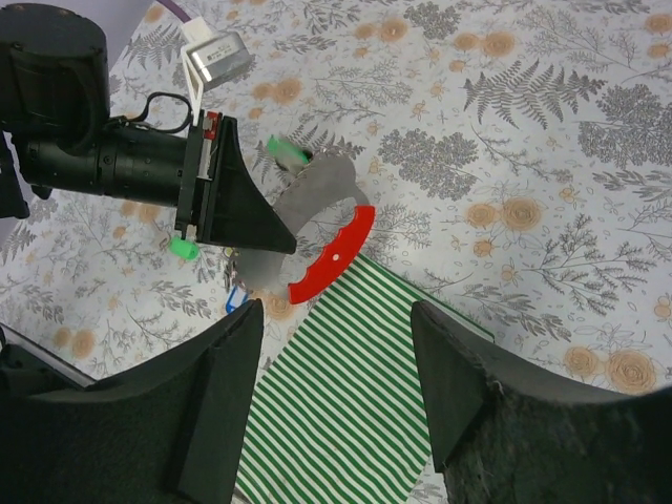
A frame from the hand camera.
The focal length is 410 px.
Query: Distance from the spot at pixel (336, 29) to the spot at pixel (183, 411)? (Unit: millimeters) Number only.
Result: 645
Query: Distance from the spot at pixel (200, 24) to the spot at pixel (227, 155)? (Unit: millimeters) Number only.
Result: 101
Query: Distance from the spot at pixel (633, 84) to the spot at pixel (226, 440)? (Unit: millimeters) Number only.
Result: 558
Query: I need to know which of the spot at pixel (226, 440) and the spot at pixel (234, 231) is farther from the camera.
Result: spot at pixel (234, 231)
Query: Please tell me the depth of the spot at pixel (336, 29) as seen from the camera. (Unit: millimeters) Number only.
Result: 607
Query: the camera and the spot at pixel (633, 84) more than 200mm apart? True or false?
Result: True.
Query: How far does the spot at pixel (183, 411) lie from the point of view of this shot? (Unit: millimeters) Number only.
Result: 77
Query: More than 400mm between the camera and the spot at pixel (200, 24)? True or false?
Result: False.
